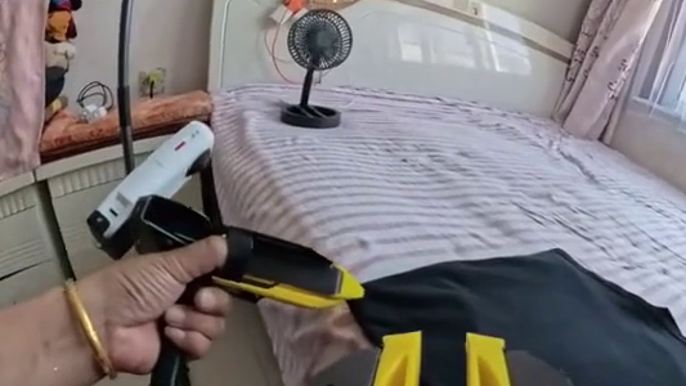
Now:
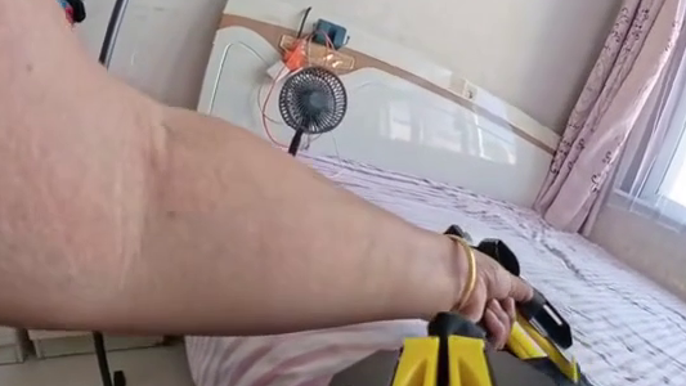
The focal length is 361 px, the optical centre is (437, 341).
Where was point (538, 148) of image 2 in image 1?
[552, 58]
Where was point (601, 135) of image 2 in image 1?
[615, 42]
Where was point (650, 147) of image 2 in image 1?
[667, 54]
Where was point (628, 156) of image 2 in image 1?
[645, 63]
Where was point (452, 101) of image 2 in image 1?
[460, 19]
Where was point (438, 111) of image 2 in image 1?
[447, 30]
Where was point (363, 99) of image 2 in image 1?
[369, 28]
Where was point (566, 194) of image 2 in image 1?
[584, 102]
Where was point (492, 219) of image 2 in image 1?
[507, 131]
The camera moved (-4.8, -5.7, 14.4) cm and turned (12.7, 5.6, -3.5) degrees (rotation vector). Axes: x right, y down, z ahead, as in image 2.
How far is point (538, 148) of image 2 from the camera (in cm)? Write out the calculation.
Match in image 1: (552, 58)
Lens distortion: too large to triangulate
Depth ≈ 283.7 cm
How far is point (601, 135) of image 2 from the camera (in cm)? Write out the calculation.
Match in image 1: (615, 42)
Lens distortion: too large to triangulate
Depth ≈ 259.3 cm
